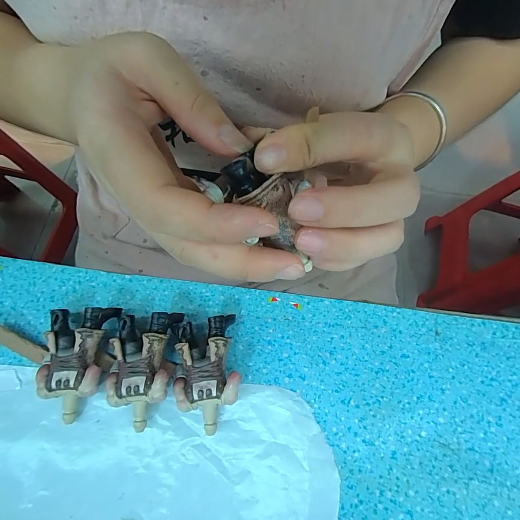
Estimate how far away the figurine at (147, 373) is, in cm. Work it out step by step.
Edge pixels: (165, 312), (136, 432)
Real span ≈ 6.9 cm
Span in the image = sqrt((165 - 136)^2 + (432 - 312)^2) = 123 px
Focal length ≈ 300 px
Depth = focal length * real span / span in the image = 300 * 6.9 / 123 = 16.8 cm
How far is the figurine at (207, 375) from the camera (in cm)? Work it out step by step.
Edge pixels: (210, 316), (210, 435)
Real span ≈ 6.7 cm
Span in the image = 435 - 316 = 119 px
Depth = focal length * real span / span in the image = 300 * 6.7 / 119 = 16.9 cm
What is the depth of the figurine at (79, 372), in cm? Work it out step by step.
Edge pixels: (103, 307), (66, 424)
Real span ≈ 6.8 cm
Span in the image = sqrt((103 - 66)^2 + (424 - 307)^2) = 123 px
Depth = focal length * real span / span in the image = 300 * 6.8 / 123 = 16.6 cm
